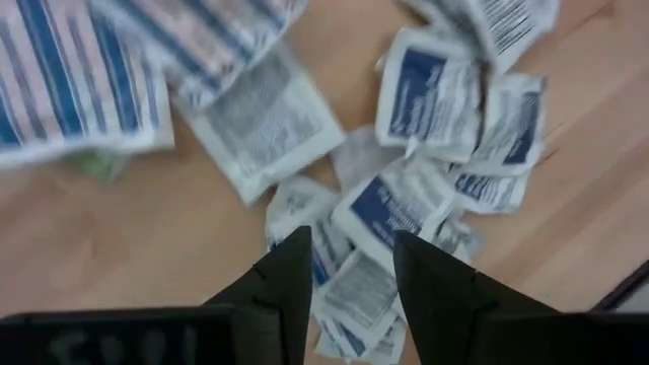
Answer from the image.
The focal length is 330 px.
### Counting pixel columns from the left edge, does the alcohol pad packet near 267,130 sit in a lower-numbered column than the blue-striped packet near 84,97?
No.

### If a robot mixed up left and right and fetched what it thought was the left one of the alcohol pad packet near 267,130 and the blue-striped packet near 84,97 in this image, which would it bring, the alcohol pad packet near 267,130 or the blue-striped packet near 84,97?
The alcohol pad packet.

